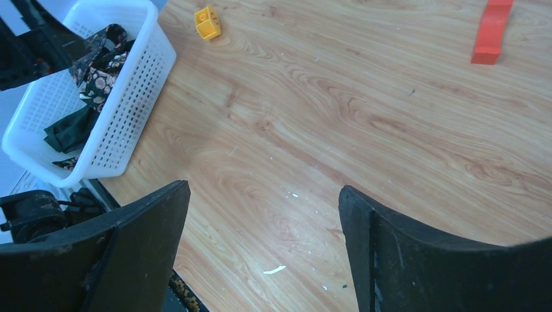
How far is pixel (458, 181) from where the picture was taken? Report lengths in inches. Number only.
12.9
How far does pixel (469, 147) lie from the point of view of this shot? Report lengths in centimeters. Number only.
33.4
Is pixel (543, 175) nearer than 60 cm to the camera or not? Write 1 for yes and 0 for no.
1
